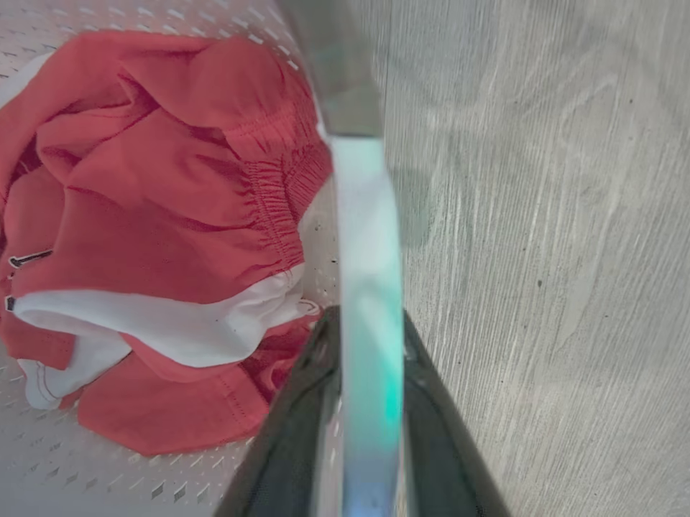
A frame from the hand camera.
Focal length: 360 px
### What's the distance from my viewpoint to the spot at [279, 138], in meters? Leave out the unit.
0.147

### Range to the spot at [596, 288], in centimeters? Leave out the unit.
20.0

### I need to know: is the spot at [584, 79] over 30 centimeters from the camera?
no

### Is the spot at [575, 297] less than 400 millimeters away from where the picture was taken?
yes

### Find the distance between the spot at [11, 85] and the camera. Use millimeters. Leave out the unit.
163

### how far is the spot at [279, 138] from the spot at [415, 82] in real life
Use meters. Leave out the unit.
0.084

